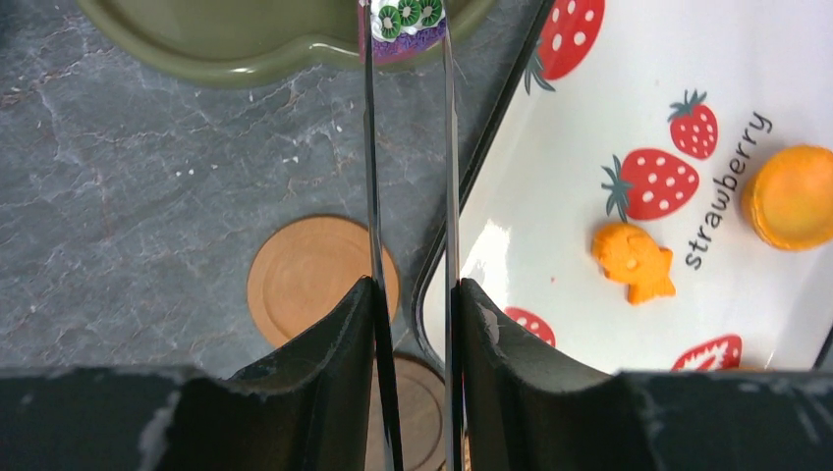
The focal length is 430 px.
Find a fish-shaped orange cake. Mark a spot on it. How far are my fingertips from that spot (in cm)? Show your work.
Where the fingertips would meet: pixel (417, 290), depth: about 14.9 cm
Fish-shaped orange cake: pixel (635, 260), depth: about 25.6 cm
Forward = object depth - fingertip depth = 25.6 - 14.9 = 10.7 cm
Right of the fingertips: about 13.0 cm
Down from the fingertips: about -0.4 cm
Total distance = sqrt(forward^2 + right^2 + down^2) = sqrt(10.7^2 + 13.0^2 + (-0.4)^2) = 16.8 cm
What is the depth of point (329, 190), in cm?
25.4
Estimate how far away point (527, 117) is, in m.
0.26
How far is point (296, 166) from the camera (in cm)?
25.1
